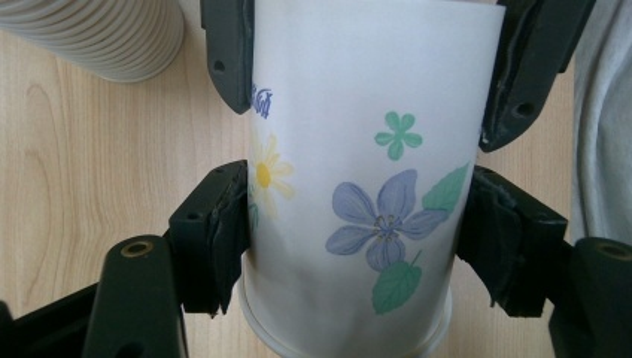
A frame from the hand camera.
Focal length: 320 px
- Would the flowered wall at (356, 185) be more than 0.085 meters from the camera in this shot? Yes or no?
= No
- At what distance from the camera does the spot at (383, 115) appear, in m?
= 0.061
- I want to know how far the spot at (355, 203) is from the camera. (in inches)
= 2.7
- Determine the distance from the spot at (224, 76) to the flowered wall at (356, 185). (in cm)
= 3.8
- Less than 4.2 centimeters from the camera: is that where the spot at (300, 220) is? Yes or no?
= No
